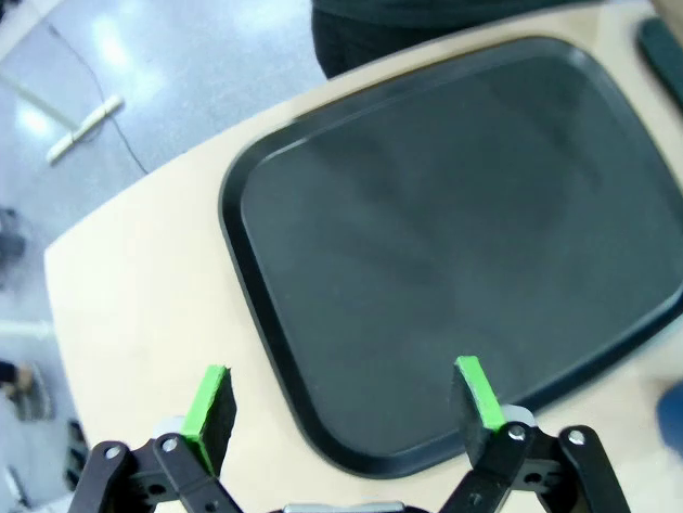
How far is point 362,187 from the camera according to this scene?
0.28 metres

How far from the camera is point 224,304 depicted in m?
0.28

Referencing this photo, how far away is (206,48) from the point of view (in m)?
1.43

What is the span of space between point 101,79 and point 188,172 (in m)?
1.78

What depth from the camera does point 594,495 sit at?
68 mm

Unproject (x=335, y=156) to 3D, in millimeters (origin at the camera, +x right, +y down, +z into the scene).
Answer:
(-4, -74, 285)

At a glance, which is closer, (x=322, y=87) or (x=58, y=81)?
(x=322, y=87)

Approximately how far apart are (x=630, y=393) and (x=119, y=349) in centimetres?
40.3

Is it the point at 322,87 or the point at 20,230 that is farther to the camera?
the point at 20,230

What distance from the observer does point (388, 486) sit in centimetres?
23.5

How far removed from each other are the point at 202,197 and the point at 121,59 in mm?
1791

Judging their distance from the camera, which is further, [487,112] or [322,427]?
[487,112]

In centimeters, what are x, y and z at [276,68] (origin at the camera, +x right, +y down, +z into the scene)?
(-24.0, -69.7, 133.5)

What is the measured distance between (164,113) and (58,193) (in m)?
0.64

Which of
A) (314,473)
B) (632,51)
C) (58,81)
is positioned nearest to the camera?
(314,473)

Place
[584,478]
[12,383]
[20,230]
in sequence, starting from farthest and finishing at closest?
[20,230]
[12,383]
[584,478]

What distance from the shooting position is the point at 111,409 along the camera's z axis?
27.9 centimetres

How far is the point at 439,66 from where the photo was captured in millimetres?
279

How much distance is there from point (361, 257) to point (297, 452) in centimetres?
14.4

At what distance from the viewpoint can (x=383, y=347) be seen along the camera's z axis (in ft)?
0.83

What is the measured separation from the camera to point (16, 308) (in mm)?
1370

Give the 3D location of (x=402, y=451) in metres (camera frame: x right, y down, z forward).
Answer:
(0.040, 0.129, 0.236)

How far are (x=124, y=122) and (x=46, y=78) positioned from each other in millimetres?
940
